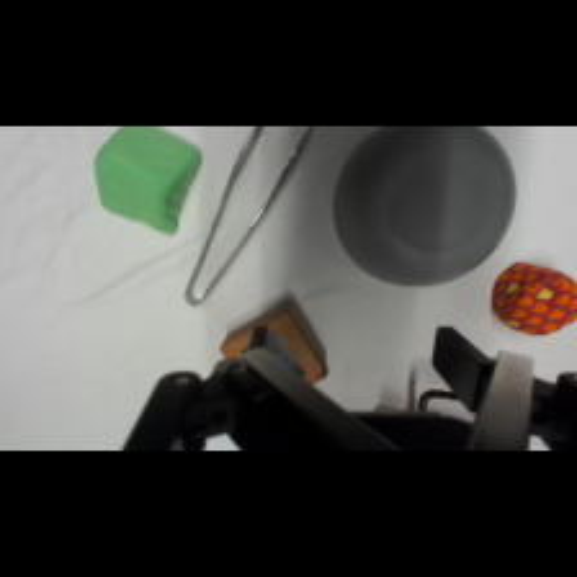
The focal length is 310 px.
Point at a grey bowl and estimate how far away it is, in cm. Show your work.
Pixel: (418, 204)
Edges: (336, 206), (513, 206)
Span in the image = 513 - 336 = 177 px
Actual span ≈ 15.5 cm
Distance = focal length × actual span / span in the image = 310 × 15.5 / 177 = 27.1 cm
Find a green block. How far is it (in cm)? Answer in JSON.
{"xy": [148, 176], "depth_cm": 29.4}
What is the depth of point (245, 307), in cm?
36.3
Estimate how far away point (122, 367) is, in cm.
38.9
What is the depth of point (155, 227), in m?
0.34
